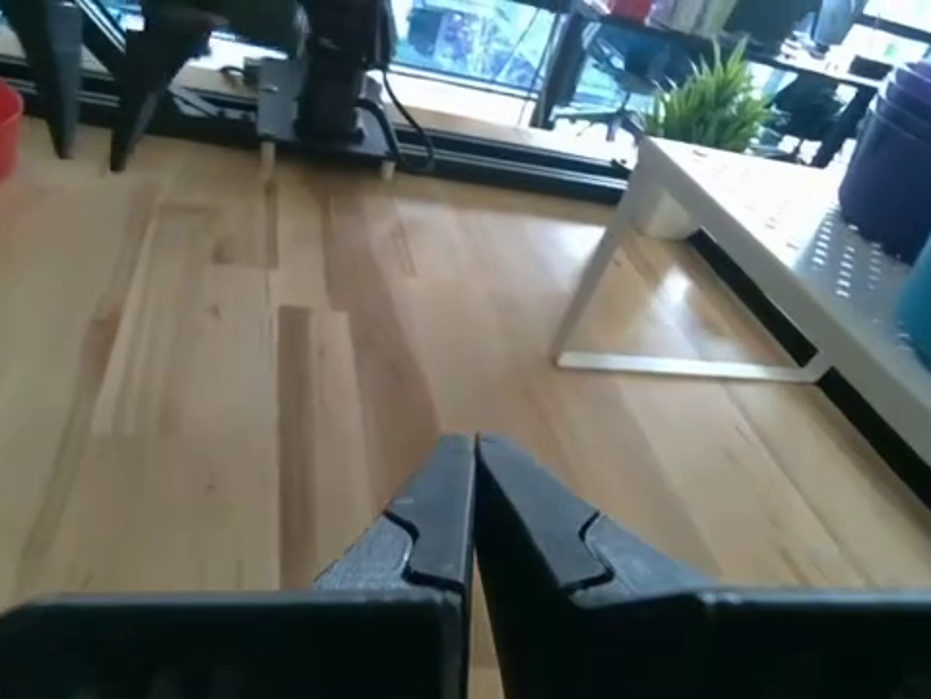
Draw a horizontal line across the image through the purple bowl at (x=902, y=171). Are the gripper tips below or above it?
below
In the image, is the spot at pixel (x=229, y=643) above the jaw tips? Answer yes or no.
no
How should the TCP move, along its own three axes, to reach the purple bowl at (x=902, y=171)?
20.5 cm right, 3.4 cm up, 19.2 cm forward
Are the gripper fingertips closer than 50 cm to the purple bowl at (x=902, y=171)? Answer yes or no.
yes
